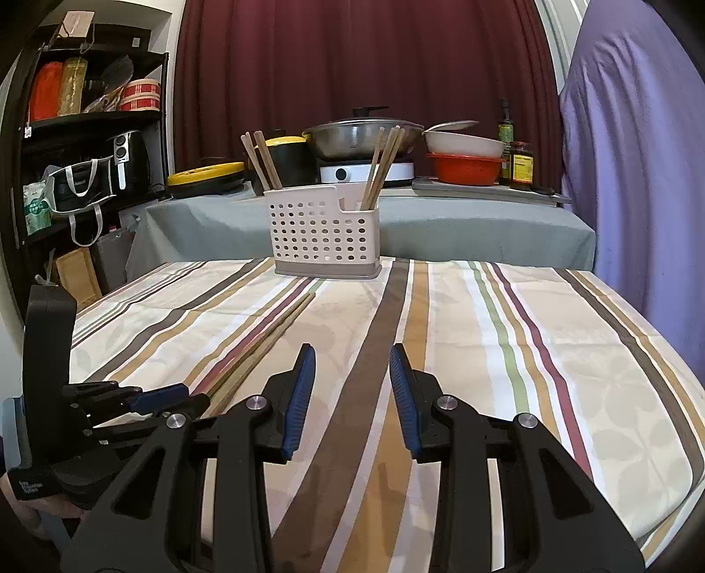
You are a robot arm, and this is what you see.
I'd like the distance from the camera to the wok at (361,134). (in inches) It's about 21.5 inches away.
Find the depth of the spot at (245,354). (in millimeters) 257 millimeters or so.
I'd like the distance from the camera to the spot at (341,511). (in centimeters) 11.5 centimeters.
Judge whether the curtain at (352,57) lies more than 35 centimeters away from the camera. Yes.
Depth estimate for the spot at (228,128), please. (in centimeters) Maybe 105.9 centimeters.
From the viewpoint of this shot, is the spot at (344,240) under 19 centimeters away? No.
